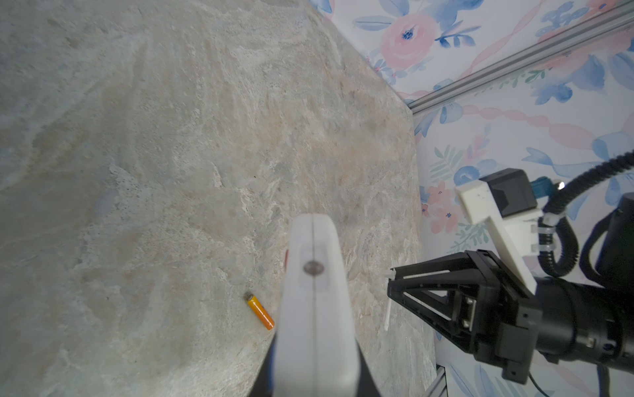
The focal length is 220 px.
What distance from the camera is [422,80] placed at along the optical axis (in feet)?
2.081

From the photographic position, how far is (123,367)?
6.51 inches

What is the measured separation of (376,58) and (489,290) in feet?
1.816

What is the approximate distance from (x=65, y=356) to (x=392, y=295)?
0.263 m

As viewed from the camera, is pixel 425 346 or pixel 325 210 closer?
pixel 325 210

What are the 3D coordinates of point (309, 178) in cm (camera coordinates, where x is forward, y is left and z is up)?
(33.2, 0.3, 3.5)

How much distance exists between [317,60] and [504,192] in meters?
0.336

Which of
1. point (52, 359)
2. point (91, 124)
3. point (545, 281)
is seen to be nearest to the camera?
point (52, 359)

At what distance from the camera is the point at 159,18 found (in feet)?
0.705

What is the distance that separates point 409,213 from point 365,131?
24.4cm

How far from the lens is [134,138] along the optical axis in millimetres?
188

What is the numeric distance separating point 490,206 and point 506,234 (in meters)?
0.024

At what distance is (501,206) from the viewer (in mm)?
180

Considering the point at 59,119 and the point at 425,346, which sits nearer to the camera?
the point at 59,119

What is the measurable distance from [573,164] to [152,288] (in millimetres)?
781

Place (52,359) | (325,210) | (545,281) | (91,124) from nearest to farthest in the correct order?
(52,359)
(91,124)
(545,281)
(325,210)

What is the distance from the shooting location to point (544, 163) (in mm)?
518

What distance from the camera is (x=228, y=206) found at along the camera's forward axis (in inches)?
9.42

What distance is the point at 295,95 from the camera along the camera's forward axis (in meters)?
0.334

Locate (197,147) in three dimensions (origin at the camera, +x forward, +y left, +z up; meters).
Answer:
(0.224, 0.115, 0.053)

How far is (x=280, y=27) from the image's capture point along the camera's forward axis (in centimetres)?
33.1

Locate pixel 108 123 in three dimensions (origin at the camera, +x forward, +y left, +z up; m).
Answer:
(0.178, 0.163, 0.060)

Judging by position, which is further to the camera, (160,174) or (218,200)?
(218,200)
